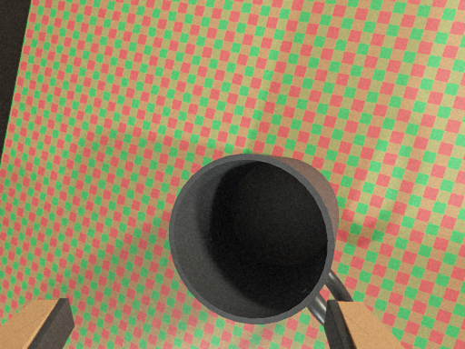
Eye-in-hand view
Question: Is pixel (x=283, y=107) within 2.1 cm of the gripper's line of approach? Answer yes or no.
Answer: no

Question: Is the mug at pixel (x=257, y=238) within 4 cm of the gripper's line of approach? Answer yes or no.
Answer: no

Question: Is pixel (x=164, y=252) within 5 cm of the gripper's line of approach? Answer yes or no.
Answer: no

